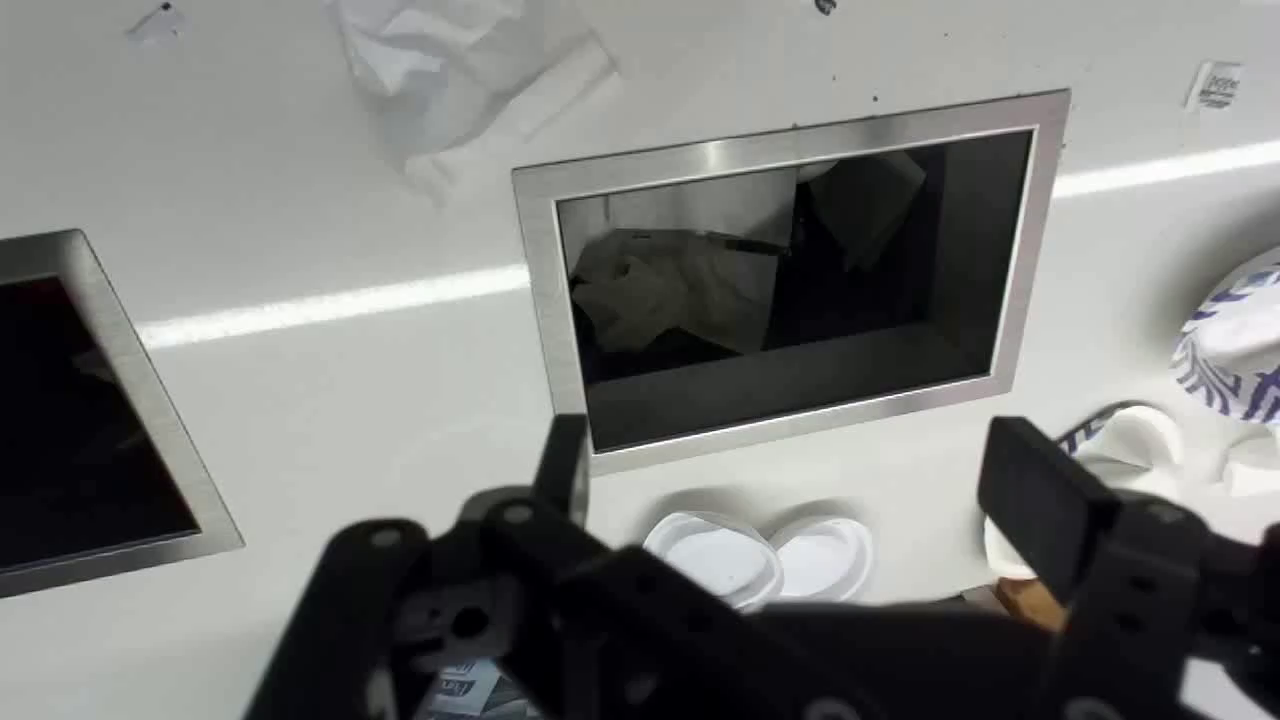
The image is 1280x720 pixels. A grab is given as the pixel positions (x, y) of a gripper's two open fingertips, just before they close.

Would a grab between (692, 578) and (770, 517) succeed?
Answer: Yes

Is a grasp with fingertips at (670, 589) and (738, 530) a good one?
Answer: No

